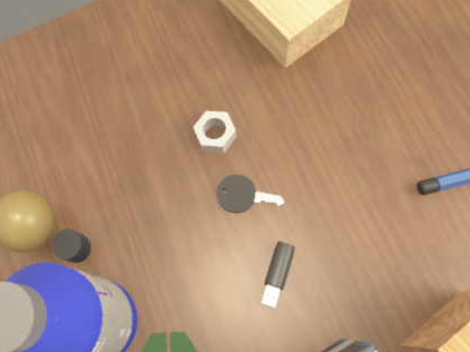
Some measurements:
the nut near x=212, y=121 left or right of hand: right
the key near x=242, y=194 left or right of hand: right
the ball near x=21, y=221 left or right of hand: left
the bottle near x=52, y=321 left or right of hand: left
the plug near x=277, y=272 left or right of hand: right
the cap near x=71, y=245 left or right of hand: left
